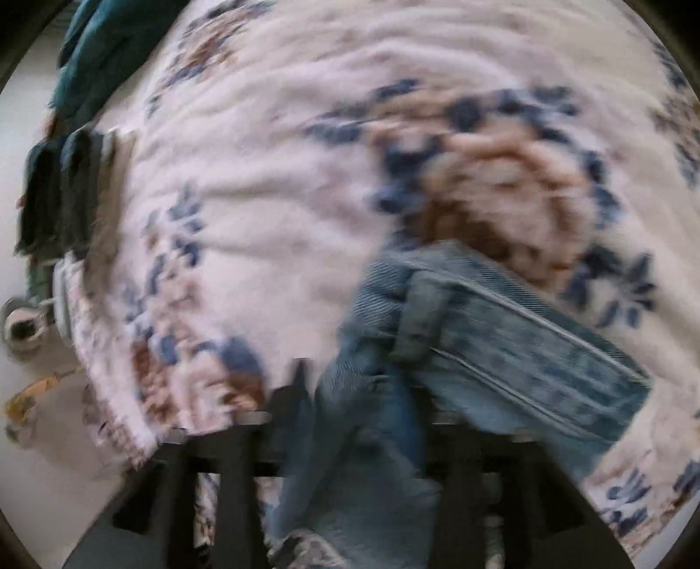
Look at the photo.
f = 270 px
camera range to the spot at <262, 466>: 0.059 meters
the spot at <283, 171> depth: 0.160 meters
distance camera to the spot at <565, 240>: 0.104 meters
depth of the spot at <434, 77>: 0.114 meters
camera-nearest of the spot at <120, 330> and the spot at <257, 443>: the spot at <257, 443>
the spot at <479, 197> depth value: 0.120 meters
